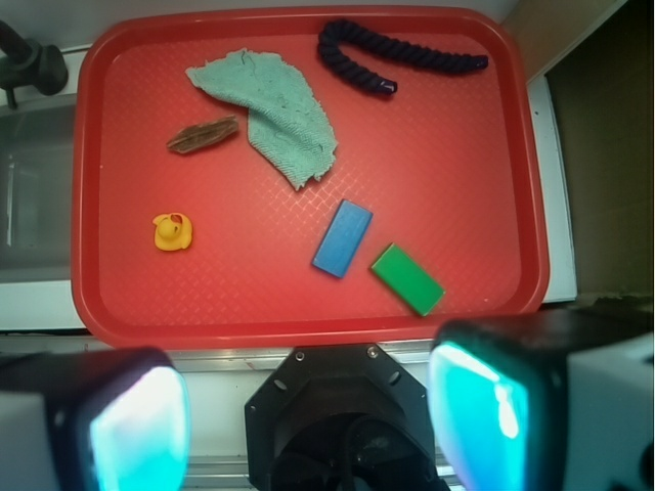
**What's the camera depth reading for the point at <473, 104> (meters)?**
0.308

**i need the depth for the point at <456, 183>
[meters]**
0.303

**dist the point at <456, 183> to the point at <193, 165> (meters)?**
0.238

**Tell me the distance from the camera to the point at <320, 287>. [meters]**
0.293

